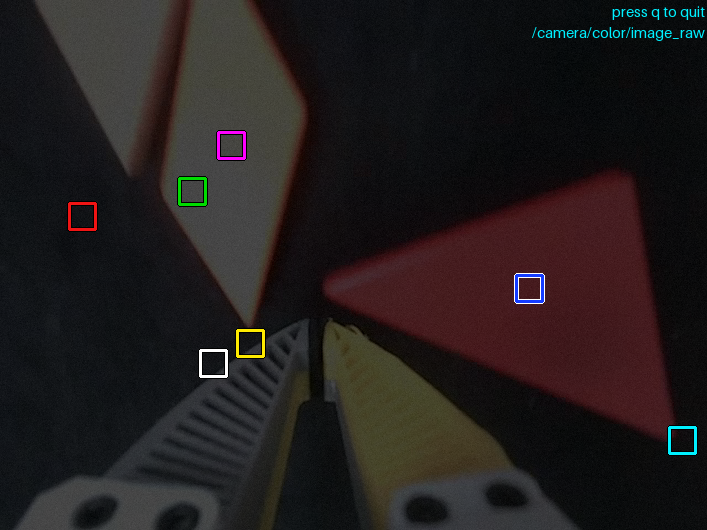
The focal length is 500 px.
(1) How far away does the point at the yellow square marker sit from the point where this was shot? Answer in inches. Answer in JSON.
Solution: {"result_in": 5.0}
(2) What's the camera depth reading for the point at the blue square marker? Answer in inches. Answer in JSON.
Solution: {"result_in": 4.7}
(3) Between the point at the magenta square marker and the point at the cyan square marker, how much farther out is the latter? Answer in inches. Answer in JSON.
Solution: {"result_in": 1.2}
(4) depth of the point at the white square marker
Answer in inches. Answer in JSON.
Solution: {"result_in": 5.1}
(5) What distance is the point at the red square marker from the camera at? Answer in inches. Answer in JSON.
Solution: {"result_in": 4.6}
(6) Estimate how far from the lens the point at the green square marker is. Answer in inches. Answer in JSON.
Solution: {"result_in": 4.3}
